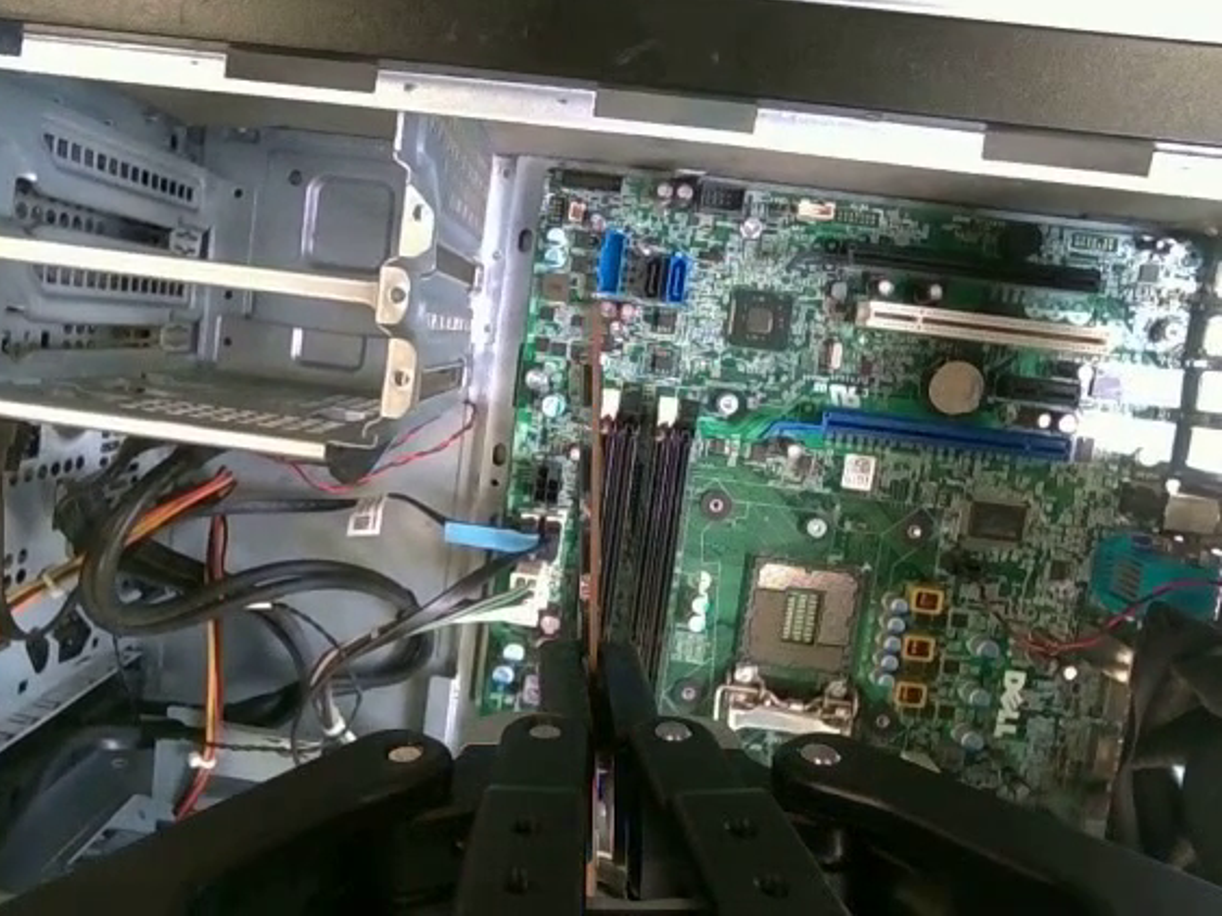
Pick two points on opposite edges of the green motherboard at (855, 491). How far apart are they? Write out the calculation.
Actual span ≈ 23.8 cm
Edges: (512, 446), (1175, 534)
Span in pixels = √((1175 - 512)² + (534 - 446)²) = 669 px
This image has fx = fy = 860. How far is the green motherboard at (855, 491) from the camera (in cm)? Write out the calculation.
Depth = focal length × actual span / span in pixels = 860 × 23.8 / 669 = 30.6 cm
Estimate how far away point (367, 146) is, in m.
0.343
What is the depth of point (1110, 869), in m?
0.081
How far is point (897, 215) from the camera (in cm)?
31.6
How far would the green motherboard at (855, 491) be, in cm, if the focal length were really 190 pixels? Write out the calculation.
Depth = focal length × actual span / span in pixels = 190 × 23.8 / 669 = 6.8 cm
